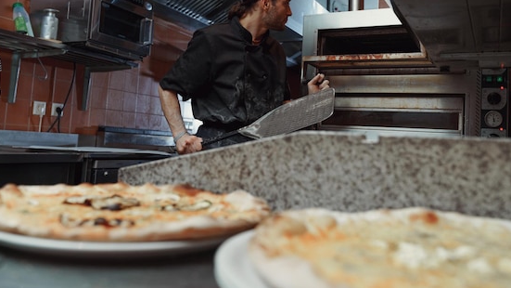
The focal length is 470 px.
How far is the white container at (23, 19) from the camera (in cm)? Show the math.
Edges: (17, 2), (26, 35)
Actual size ≈ 22.1 cm
Apparent size = √((26 - 17)² + (35 - 2)²) = 34 px
Depth = focal length · actual size / apparent size = 470 · 22.1 / 34 = 305.5 cm
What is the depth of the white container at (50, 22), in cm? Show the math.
Edges: (51, 8), (47, 40)
Actual size ≈ 20.9 cm
Apparent size = √((51 - 47)² + (40 - 8)²) = 32 px
Depth = focal length · actual size / apparent size = 470 · 20.9 / 32 = 307.0 cm
